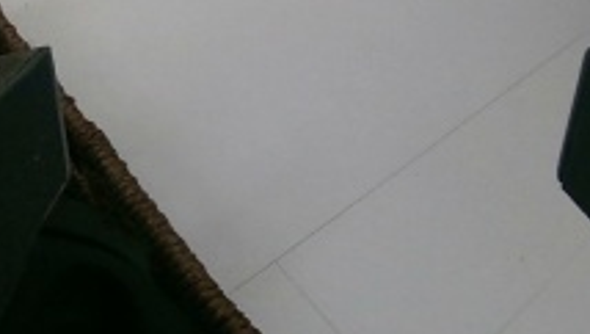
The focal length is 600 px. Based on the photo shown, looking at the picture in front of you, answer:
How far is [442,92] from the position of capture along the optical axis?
0.369 meters

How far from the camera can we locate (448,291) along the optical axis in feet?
0.956

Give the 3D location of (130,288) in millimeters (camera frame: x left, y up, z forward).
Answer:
(39, -29, 144)

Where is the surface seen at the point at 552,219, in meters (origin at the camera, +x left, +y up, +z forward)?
(-0.136, -0.027, 0.322)

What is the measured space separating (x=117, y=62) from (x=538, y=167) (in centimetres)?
25.6

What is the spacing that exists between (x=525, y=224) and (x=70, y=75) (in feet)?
0.888

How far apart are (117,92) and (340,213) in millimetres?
149

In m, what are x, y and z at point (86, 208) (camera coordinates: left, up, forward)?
(0.052, -0.010, 0.149)

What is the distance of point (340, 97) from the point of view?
358 millimetres

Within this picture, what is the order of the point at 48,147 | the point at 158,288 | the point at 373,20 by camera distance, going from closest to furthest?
the point at 48,147 → the point at 158,288 → the point at 373,20

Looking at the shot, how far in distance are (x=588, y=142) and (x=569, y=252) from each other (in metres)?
0.243

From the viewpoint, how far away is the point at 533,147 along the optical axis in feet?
1.150

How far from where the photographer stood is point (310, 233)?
0.994ft

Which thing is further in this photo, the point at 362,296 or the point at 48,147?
the point at 362,296

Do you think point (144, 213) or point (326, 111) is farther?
point (326, 111)

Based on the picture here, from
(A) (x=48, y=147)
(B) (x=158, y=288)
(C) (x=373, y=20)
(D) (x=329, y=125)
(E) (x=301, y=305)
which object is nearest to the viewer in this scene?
(A) (x=48, y=147)

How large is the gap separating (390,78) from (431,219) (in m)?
0.101

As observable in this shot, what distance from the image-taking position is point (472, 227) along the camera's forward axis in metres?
0.314

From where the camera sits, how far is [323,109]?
0.352m

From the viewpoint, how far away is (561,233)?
318 millimetres

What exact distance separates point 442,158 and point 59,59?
23.6 centimetres

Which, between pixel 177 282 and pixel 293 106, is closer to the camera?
pixel 177 282

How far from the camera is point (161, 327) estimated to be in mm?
151
